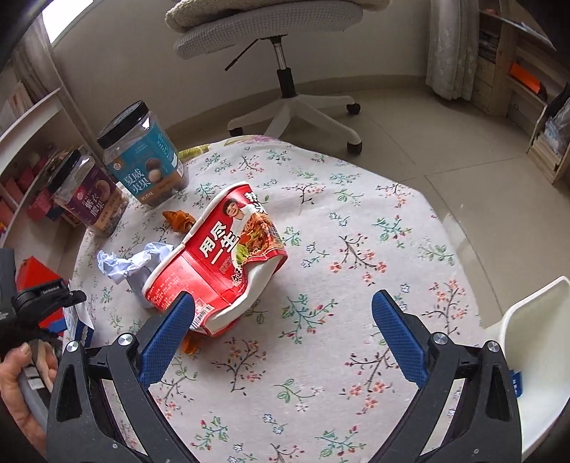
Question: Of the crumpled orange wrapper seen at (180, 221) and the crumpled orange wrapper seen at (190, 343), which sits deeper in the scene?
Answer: The crumpled orange wrapper seen at (180, 221)

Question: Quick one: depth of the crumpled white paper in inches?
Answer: Approx. 7 inches

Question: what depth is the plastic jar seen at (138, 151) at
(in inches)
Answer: Approx. 10 inches

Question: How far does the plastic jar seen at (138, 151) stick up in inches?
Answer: Approx. 6 inches

